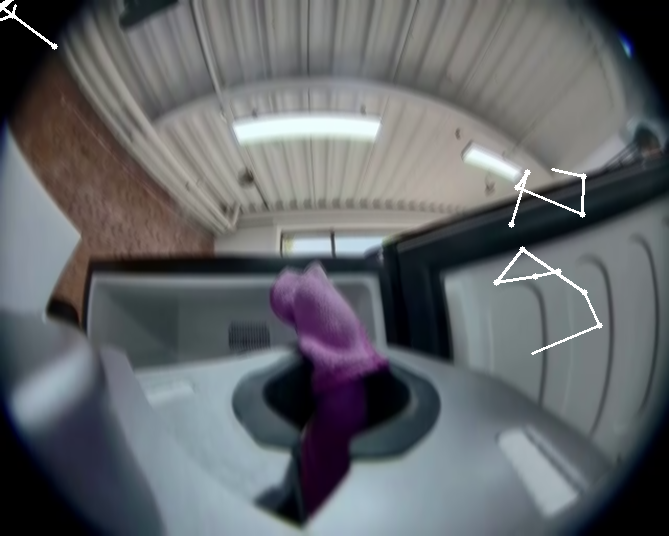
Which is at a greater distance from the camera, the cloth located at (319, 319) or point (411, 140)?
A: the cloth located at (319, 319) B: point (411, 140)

B

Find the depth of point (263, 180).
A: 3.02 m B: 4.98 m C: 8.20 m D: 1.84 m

D

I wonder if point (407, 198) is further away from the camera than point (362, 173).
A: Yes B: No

A

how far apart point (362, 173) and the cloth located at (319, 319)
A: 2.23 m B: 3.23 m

A

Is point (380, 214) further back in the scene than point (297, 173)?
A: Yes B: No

A

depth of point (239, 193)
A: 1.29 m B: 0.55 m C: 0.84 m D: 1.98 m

D

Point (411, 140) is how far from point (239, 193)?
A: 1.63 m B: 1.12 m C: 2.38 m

C

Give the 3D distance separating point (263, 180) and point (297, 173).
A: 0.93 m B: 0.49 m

B

